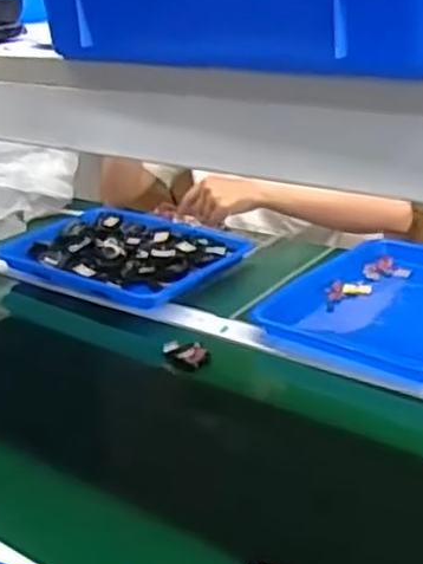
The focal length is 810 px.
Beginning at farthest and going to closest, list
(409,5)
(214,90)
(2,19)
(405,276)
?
(405,276)
(2,19)
(214,90)
(409,5)

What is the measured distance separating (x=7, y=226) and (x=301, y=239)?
1.575 ft

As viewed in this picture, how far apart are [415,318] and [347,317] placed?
3.07 inches

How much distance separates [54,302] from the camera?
1.118m

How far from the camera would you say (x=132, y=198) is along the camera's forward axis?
54.63 inches

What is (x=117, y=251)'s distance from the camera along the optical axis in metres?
1.108

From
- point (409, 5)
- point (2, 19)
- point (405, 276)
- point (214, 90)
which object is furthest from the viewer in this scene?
point (405, 276)

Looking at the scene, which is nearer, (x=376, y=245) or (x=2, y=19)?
(x=2, y=19)

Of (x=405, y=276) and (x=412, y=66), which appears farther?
(x=405, y=276)

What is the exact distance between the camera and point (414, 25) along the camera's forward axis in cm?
32.2

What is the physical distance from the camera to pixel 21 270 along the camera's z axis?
1.133 metres

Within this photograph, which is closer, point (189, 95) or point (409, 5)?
point (409, 5)

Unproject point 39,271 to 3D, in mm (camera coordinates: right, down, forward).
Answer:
(-237, -15, 1104)

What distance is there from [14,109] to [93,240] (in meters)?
0.637

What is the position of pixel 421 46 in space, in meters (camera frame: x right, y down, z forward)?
(0.084, -0.094, 0.326)

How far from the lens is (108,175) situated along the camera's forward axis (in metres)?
1.368

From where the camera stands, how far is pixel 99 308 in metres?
1.064

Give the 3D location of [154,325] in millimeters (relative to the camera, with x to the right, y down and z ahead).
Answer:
(-72, 53, 1012)

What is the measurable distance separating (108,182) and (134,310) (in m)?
0.407

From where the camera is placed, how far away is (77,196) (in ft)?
4.455

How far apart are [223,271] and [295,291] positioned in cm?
10.0

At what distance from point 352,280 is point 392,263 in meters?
0.067

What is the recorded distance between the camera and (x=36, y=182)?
1319mm
